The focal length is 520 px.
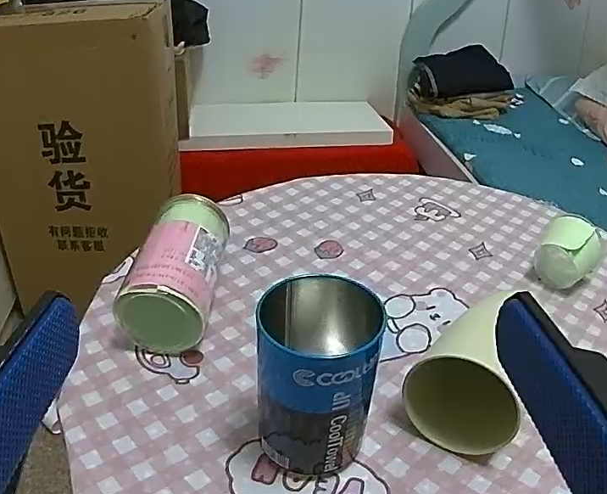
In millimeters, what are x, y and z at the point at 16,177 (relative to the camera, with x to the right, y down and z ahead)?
(-674, -140, 1095)

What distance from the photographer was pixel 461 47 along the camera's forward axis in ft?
5.919

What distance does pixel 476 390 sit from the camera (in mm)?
341

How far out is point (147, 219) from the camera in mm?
1202

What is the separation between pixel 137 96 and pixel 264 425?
90.2 cm

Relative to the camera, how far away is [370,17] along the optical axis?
5.610ft

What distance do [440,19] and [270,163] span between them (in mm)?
843

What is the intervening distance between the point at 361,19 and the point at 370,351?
1694mm

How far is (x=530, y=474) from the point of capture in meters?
0.300

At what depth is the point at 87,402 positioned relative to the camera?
1.109 feet

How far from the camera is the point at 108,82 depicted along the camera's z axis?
99.7 centimetres

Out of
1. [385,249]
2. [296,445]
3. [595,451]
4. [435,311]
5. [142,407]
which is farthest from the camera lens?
[385,249]

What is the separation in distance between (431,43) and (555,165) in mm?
696

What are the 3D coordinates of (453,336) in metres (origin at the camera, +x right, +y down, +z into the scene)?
(0.093, 0.058, 0.318)

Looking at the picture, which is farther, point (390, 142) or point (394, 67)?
point (394, 67)

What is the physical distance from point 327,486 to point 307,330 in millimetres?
105

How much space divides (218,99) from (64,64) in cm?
87.0

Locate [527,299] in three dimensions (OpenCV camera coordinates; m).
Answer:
(0.048, 0.013, 0.106)

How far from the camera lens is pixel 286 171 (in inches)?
60.85

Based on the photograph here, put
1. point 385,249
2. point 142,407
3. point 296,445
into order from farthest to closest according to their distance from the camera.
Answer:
point 385,249 > point 142,407 > point 296,445

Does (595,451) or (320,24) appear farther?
(320,24)

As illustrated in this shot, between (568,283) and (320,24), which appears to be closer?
(568,283)

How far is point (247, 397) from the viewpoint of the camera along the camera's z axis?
1.177 feet
